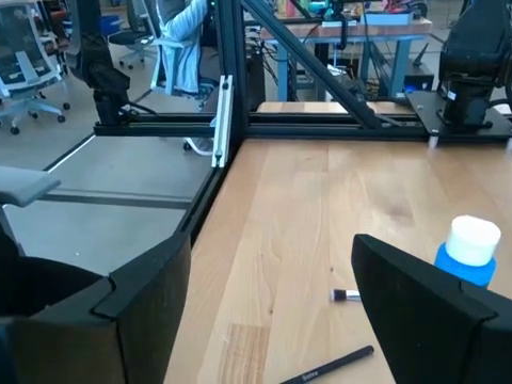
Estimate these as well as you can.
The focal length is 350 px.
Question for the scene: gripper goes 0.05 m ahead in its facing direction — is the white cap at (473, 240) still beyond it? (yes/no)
Yes.
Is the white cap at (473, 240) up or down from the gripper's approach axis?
Shift down.
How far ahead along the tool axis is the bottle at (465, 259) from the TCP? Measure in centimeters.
I'd say 9.5 cm.
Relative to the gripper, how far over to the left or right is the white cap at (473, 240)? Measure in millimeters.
Roughly 133 mm to the right.
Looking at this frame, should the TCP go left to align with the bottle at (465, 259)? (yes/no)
No.
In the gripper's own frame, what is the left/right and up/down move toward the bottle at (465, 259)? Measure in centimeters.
Go 13.2 cm to the right and 6.4 cm down.
